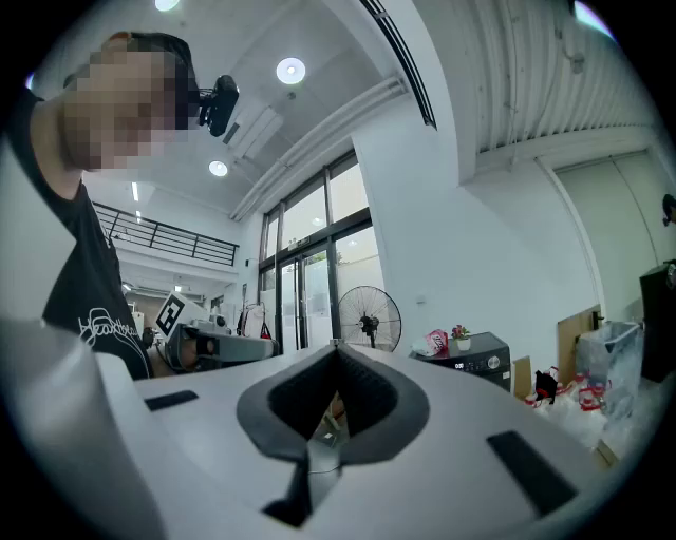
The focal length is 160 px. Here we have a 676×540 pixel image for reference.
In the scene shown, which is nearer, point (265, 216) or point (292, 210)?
point (292, 210)

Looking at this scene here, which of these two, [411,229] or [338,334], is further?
[338,334]

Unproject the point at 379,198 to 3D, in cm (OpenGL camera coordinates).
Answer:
(59.9, 96.0, -207.4)

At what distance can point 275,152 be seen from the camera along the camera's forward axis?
134.82 inches

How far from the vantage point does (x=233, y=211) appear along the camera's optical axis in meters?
4.482

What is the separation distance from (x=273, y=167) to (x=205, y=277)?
11.554ft

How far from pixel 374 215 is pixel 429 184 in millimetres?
819

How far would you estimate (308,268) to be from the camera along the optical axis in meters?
3.103

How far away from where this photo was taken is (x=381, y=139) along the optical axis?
7.402ft

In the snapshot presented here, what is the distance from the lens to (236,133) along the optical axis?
2.703 meters

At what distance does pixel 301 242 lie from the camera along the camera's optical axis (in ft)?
10.640

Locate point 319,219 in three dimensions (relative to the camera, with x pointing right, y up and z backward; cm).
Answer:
(-35.1, 98.5, -319.0)

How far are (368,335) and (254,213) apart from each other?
4.851 m

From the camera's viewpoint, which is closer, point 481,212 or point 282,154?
point 481,212

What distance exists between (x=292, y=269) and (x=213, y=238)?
2918 millimetres

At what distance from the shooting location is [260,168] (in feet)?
12.358

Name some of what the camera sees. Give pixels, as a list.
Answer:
- dial (493,362)

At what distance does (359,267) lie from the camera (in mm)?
2443
